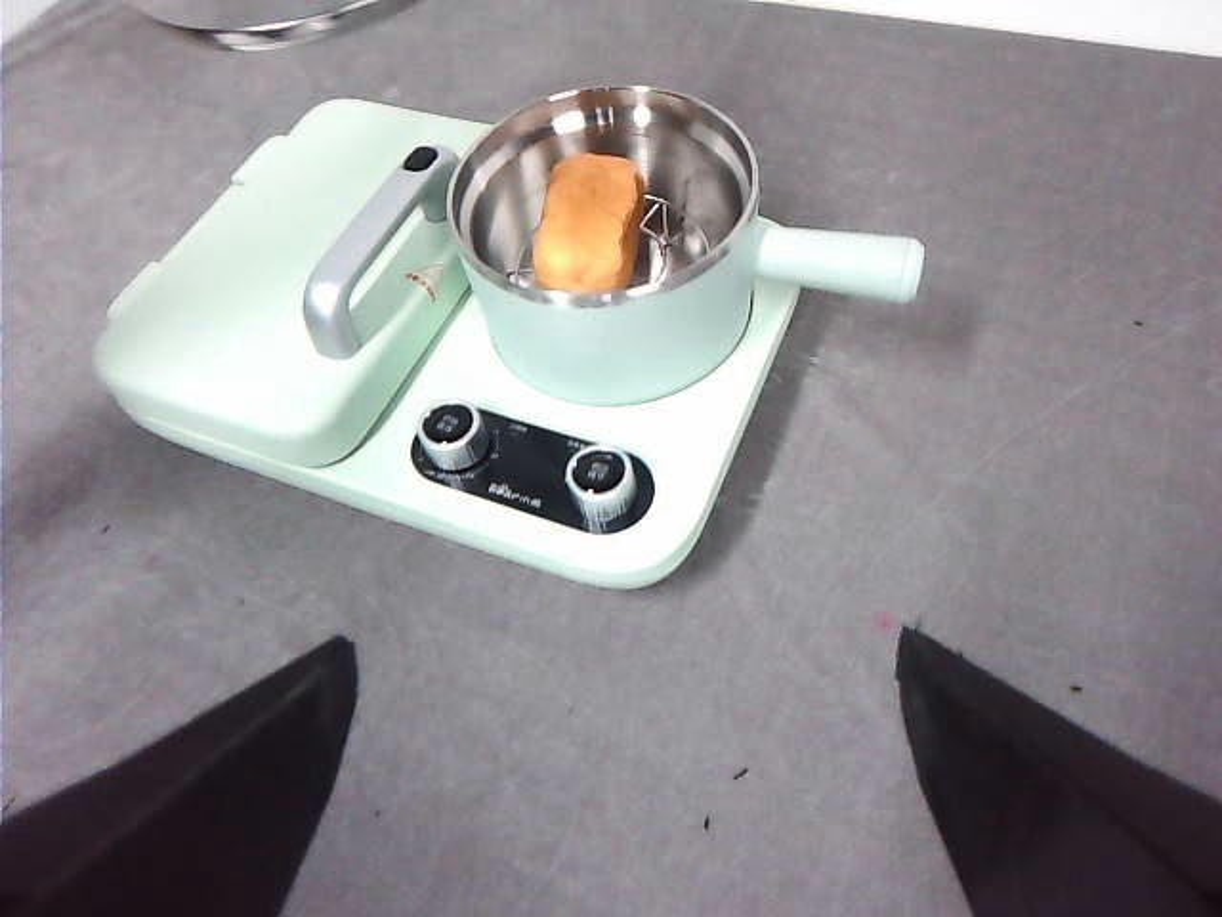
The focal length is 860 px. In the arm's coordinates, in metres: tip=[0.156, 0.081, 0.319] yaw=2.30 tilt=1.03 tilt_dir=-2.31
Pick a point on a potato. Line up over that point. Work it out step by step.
Potato: pixel (589, 218)
Spot straight below the gripper: below the picture
Gap right in the picture ≈ -0.042 m
Gap up in the picture ≈ 0.298 m
Picture right, in the arm's axes = (cos(yaw), sin(yaw)) = (cos(2.30), sin(2.30)) = (-0.666, 0.746)
Picture up, in the arm's axes = (-sin(yaw), cos(yaw)) = (-0.746, -0.666)
Move = gap right · picture right + gap up · picture up = -0.042 · (-0.666, 0.746) + 0.298 · (-0.746, -0.666) = (-0.194, -0.230) m
Target = tip + move = (0.156, 0.081) + (-0.194, -0.230) = (-0.038, -0.149) m
Length of the move = √((-0.194)² + (-0.230)²) = 0.301 m
Lined up to begin with (within 0.02 m)? 0.301 ≥ 0.02, so no
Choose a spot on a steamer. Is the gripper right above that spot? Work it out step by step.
Steamer: pixel (608, 287)
Spot straight below the gripper: below the picture
Gap right in the picture ≈ -0.037 m
Gap up in the picture ≈ 0.274 m
Picture right, in the arm's axes = (cos(yaw), sin(yaw)) = (cos(2.30), sin(2.30)) = (-0.666, 0.746)
Picture up, in the arm's axes = (-sin(yaw), cos(yaw)) = (-0.746, -0.666)
Move = gap right · picture right + gap up · picture up = -0.037 · (-0.666, 0.746) + 0.274 · (-0.746, -0.666) = (-0.180, -0.210) m
Target = tip + move = (0.156, 0.081) + (-0.180, -0.210) = (-0.024, -0.129) m
Length of the move = √((-0.180)² + (-0.210)²) = 0.277 m
Lined up (within 0.02 m)? 0.277 ≥ 0.02, so no
